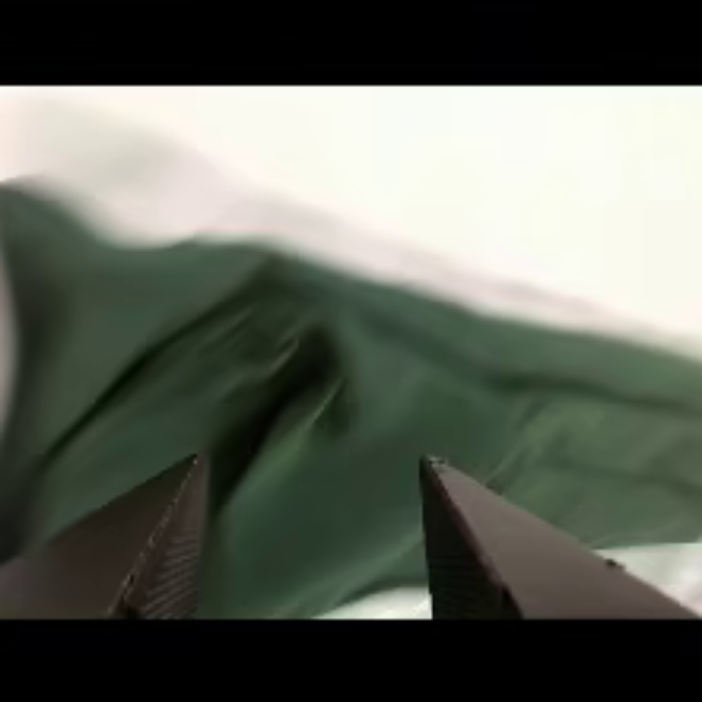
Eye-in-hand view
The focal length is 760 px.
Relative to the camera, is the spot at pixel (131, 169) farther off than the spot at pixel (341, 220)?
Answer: no
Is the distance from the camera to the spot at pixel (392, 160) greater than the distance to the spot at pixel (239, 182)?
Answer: yes
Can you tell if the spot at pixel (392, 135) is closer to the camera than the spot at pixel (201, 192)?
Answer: no
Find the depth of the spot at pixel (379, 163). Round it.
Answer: 12 inches
